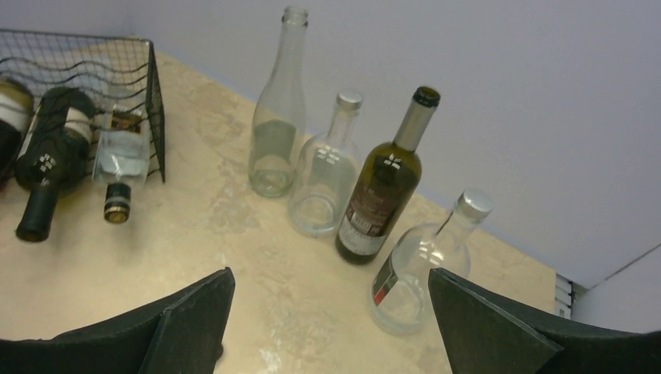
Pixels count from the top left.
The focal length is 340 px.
Input: If the arm swaps the places of the black cap at pixel (118, 191) and the wine bottle at pixel (391, 173), which way does the black cap at pixel (118, 191) travel in the image, left or right?
Output: right
Input: To stack the wine bottle at pixel (391, 173) on top of the black cap at pixel (118, 191), which way across the picture must the wine bottle at pixel (391, 173) be moved, left or right?
Output: left
